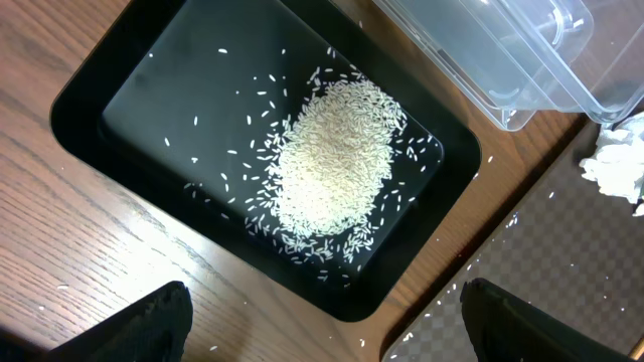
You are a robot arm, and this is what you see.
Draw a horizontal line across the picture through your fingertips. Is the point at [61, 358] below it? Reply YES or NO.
YES.

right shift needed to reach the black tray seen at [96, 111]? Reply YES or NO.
NO.

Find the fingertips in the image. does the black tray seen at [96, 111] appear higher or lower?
Higher.

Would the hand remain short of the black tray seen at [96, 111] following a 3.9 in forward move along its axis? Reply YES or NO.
YES.

